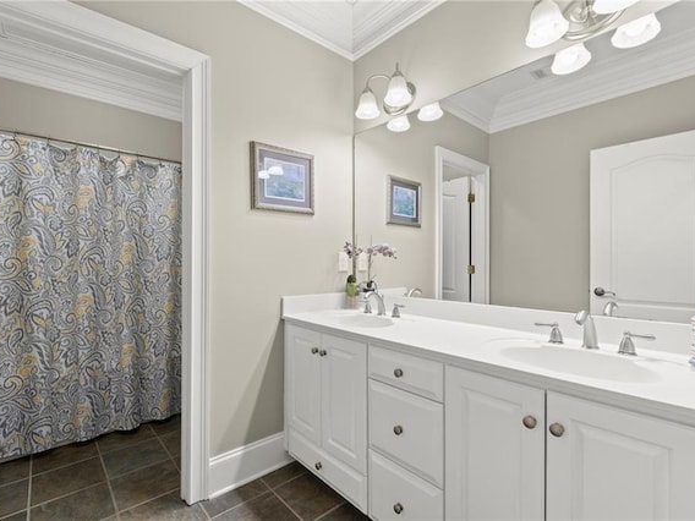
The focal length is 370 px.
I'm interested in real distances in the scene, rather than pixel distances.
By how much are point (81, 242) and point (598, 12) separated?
113 inches

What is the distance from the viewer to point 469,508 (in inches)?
47.3

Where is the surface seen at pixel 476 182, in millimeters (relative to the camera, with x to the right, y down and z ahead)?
(631, -382, 1846)

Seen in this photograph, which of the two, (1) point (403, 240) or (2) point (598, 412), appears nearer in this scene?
(2) point (598, 412)

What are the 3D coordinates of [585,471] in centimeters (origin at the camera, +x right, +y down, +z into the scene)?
(60, 54, 97)

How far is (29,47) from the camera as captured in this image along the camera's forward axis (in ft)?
7.18

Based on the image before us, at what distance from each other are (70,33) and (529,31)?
184cm

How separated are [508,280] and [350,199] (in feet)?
3.59

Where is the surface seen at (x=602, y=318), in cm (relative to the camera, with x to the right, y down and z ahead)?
(95, 22, 142)

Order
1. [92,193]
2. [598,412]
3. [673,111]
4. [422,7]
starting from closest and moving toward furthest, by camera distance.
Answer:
[598,412]
[673,111]
[422,7]
[92,193]

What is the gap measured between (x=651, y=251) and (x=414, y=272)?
1.10m

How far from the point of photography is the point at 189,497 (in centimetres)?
171

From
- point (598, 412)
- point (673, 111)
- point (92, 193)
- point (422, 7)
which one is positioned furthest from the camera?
point (92, 193)

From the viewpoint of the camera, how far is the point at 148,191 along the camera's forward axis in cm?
258

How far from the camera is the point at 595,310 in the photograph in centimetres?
145

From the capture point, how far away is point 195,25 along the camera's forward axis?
175cm

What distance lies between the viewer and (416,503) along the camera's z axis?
1346mm

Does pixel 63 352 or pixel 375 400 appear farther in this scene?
pixel 63 352

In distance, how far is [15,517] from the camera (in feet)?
5.22

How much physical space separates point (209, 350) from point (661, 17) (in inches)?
86.3

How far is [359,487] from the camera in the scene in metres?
1.57

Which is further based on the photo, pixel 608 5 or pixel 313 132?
pixel 313 132

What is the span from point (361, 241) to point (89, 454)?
2.07 metres
